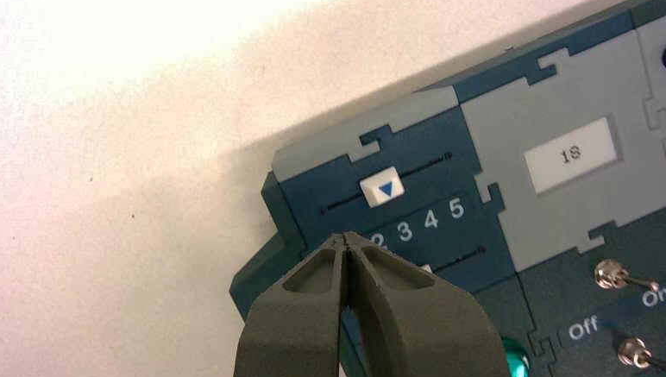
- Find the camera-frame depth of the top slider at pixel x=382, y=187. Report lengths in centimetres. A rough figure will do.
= 18
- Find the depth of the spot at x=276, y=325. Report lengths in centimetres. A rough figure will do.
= 7
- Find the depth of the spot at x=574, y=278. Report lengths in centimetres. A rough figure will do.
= 22
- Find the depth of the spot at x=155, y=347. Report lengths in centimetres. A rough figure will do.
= 29
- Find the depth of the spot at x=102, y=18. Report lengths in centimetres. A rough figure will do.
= 24
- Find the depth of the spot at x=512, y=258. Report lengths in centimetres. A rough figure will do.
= 21
